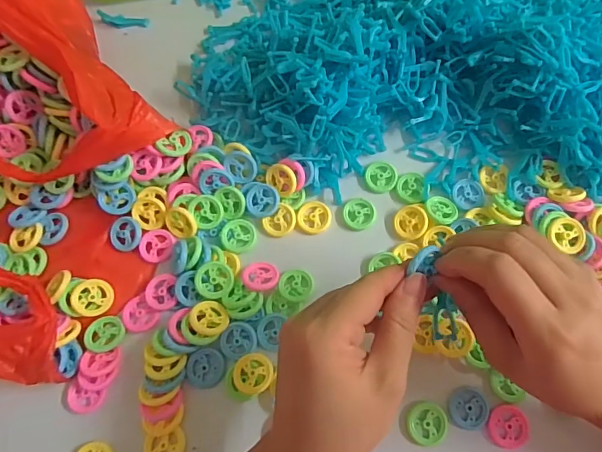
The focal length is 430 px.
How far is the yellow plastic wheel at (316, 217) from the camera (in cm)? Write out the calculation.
Endpoints: (296, 217), (332, 217)
Physical size ≈ 3.1 cm
Size in pixels = 332 − 296 = 36 px
Distance = focal length × physical size / size in pixels = 430 × 3.1 / 36 = 37.0 cm
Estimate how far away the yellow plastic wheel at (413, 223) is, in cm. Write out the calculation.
Endpoints: (410, 205), (410, 241)
Physical size ≈ 3.2 cm
Size in pixels = 241 − 205 = 36 px
Distance = focal length × physical size / size in pixels = 430 × 3.2 / 36 = 38.2 cm
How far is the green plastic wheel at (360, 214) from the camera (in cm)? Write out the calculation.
Endpoints: (340, 214), (375, 214)
Physical size ≈ 3.1 cm
Size in pixels = 375 − 340 = 35 px
Distance = focal length × physical size / size in pixels = 430 × 3.1 / 35 = 38.1 cm
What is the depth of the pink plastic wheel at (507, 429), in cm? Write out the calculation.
Endpoints: (506, 403), (507, 450)
Physical size ≈ 3.4 cm
Size in pixels = √((507 − 506)² + (450 − 403)²) = 47 px
Distance = focal length × physical size / size in pixels = 430 × 3.4 / 47 = 31.1 cm
